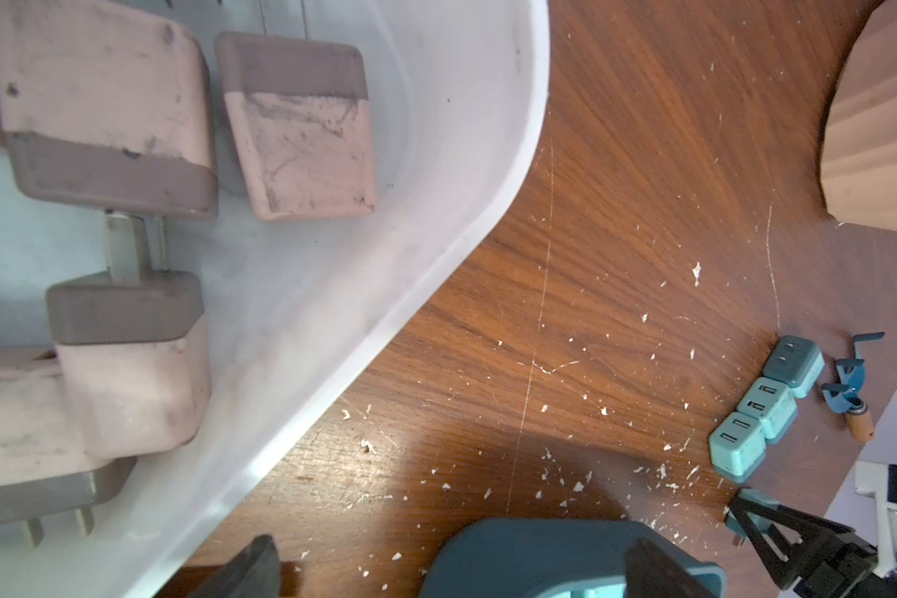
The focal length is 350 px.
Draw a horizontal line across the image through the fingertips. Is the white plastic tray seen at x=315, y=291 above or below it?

above

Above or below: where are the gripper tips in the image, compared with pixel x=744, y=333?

below

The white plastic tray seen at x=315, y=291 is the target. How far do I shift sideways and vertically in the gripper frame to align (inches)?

2.0 in to the left; 1.5 in up

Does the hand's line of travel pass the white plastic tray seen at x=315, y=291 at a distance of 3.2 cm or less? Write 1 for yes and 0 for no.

0

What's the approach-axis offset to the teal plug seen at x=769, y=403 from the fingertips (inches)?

7.6 in

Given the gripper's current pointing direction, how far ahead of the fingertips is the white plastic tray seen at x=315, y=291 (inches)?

2.7 in

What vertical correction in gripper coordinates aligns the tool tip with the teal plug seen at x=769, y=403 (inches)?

4.2 in down

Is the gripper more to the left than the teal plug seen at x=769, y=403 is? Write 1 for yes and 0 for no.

1

